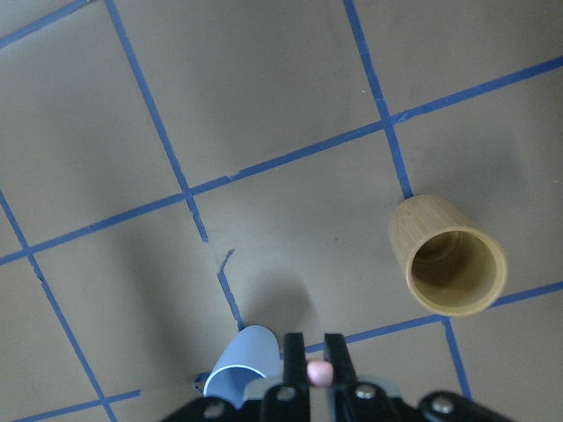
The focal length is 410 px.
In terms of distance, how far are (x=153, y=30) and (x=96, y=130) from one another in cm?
13.5

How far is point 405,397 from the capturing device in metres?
0.522

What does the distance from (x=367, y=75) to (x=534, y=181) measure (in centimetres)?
21.2

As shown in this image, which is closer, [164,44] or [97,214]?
[164,44]

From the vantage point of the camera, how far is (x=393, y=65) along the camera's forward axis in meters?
0.425

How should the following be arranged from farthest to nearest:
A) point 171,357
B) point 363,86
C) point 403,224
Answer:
point 171,357 → point 363,86 → point 403,224

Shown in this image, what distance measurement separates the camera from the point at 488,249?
1.158 ft

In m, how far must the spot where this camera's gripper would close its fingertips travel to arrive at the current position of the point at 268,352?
0.320

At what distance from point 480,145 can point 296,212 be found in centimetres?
21.1

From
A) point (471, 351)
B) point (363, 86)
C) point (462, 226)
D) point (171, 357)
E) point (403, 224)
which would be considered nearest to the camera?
point (462, 226)

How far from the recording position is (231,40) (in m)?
0.438

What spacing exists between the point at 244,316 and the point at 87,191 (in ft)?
0.818

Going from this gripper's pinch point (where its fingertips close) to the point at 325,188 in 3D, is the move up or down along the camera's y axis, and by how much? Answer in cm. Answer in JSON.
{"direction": "up", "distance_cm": 8.3}

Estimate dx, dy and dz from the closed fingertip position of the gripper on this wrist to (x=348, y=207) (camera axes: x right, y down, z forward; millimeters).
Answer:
(63, -61, 309)

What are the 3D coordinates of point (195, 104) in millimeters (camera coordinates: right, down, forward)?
(-99, -120, 461)

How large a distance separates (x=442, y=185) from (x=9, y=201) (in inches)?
20.94

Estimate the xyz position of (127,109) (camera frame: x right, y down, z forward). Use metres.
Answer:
(-0.179, -0.117, 0.472)

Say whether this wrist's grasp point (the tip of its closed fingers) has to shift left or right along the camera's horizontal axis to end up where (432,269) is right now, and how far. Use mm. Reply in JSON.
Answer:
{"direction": "right", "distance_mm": 148}

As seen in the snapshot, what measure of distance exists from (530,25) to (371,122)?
6.96 inches

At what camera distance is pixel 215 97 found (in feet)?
1.495

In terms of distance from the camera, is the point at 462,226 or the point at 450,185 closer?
the point at 462,226

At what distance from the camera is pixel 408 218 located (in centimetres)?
40.3

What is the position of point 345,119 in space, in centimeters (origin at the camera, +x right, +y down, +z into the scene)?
(6.7, -10.0, 44.5)

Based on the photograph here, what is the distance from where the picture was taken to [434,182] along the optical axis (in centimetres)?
45.0

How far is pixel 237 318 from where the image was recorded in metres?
0.524

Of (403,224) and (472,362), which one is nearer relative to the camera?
(403,224)

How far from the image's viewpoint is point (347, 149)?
0.452 metres
